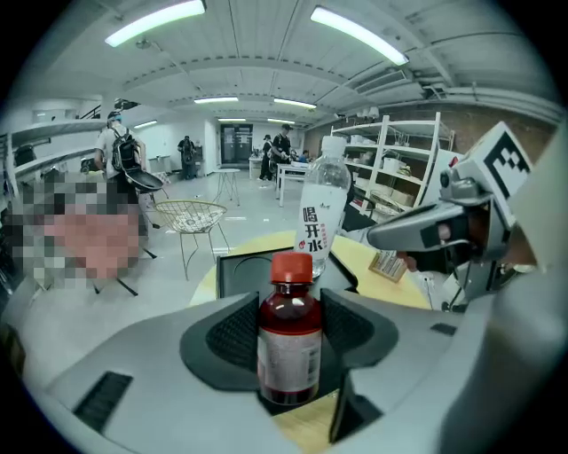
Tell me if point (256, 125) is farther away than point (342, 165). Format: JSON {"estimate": true}
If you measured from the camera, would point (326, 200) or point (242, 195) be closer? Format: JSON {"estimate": "point (326, 200)"}
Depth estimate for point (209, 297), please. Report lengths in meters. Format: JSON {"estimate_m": 0.25}
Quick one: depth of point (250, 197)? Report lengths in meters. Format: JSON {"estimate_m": 3.02}
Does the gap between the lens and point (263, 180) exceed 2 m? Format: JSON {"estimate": true}
